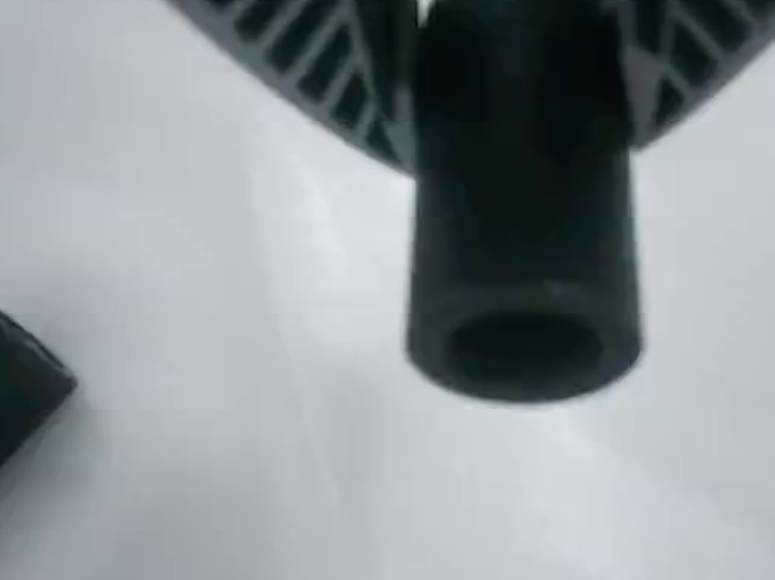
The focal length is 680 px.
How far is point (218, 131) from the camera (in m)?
0.18
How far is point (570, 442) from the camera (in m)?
0.20
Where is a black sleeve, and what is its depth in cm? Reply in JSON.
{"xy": [523, 266], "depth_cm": 10.2}
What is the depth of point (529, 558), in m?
0.22
